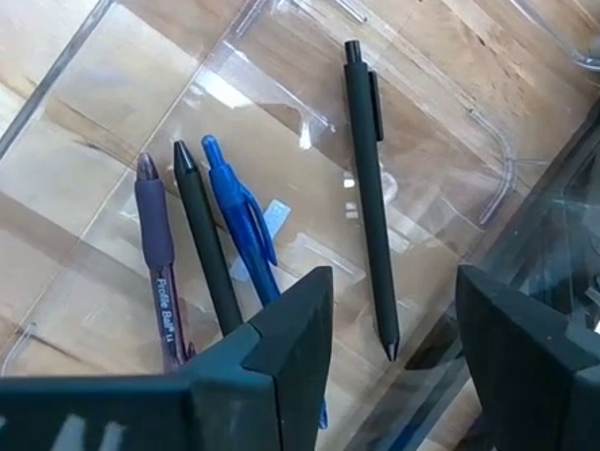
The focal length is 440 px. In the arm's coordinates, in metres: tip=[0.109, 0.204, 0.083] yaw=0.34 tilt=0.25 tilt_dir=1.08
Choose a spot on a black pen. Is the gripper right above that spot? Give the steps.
Black pen: pixel (368, 196)
Going straight down, the gripper lands at: (344, 210)
Offset right in the image ≈ 0.010 m
Offset up in the image ≈ 0.007 m
Image right, in the arm's axes = (cos(yaw), sin(yaw)) = (cos(0.34), sin(0.34)) = (0.943, 0.333)
Image up, in the arm's axes = (-sin(yaw), cos(yaw)) = (-0.333, 0.943)
Move = offset right × image right + offset up × image up = 0.010 × (0.943, 0.333) + 0.007 × (-0.333, 0.943) = (0.007, 0.010) m
New position = tip + move = (0.109, 0.204) + (0.007, 0.010) = (0.116, 0.214) m
Distance to move = √(0.007² + 0.010²) = 0.012 m
Lined up (within 0.02 m)? 0.012 < 0.02, so yes
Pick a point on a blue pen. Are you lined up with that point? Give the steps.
Blue pen: pixel (236, 222)
Going straight down, the gripper lands at: (344, 210)
Offset right in the image ≈ -0.047 m
Offset up in the image ≈ -0.002 m
Image right, in the arm's axes = (cos(yaw), sin(yaw)) = (cos(0.34), sin(0.34)) = (0.943, 0.333)
Image up, in the arm's axes = (-sin(yaw), cos(yaw)) = (-0.333, 0.943)
Move = offset right × image right + offset up × image up = -0.047 × (0.943, 0.333) + (-0.002) × (-0.333, 0.943) = (-0.044, -0.018) m
New position = tip + move = (0.109, 0.204) + (-0.044, -0.018) = (0.065, 0.186) m
Distance to move = √((-0.044)² + (-0.018)²) = 0.048 m
Lined up (within 0.02 m)? 0.048 ≥ 0.02, so no
